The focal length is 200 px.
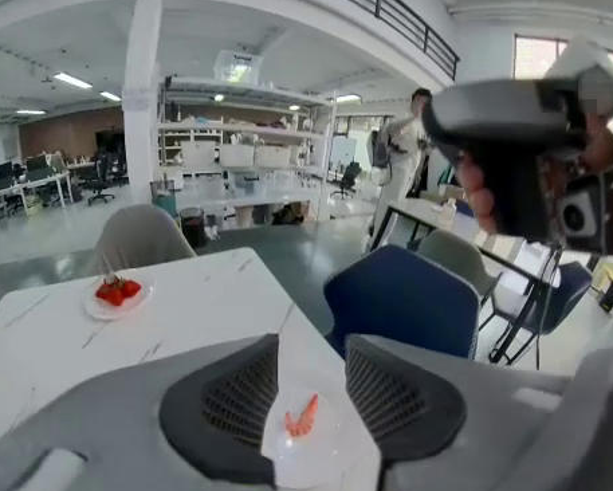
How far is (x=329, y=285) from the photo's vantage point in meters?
0.599

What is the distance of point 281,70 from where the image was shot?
10.994ft

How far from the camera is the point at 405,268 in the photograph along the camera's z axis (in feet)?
1.586

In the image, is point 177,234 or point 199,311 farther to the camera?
point 177,234

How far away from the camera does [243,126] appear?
5.947ft

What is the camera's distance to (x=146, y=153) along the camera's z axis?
1431 millimetres

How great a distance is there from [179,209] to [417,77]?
12.684 feet

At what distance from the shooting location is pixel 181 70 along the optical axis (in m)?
2.955

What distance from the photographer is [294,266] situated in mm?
1934

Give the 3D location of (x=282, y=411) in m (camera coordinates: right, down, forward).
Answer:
(-0.032, 0.214, 0.220)

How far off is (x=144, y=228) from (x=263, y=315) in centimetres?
60.8

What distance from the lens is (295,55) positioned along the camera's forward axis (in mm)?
2628

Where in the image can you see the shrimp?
(297, 425)

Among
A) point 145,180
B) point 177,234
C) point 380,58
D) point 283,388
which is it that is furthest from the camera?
point 380,58

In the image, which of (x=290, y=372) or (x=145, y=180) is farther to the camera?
(x=145, y=180)

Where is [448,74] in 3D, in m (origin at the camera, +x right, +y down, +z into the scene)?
(3.025, -3.666, 2.941)

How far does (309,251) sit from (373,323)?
66.73 inches

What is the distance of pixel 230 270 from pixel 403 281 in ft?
1.404
